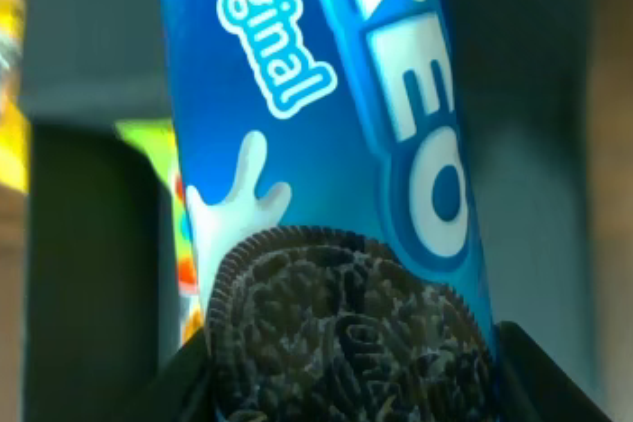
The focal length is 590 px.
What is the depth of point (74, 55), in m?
0.210
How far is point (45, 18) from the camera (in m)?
0.217
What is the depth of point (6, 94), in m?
0.275
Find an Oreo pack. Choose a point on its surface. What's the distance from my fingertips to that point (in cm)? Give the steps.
Where the fingertips would meet: pixel (349, 372), depth ~ 9.5 cm
Oreo pack: pixel (332, 208), depth ~ 7.2 cm
Ahead = object depth - fingertip depth = 7.2 - 9.5 = -2.3 cm
Right of the fingertips ~ -0.2 cm
Down from the fingertips ~ -2.9 cm
Distance = sqrt(ahead**2 + right**2 + down**2) = sqrt((-2.3)**2 + (-0.2)**2 + (-2.9)**2) = 3.7 cm
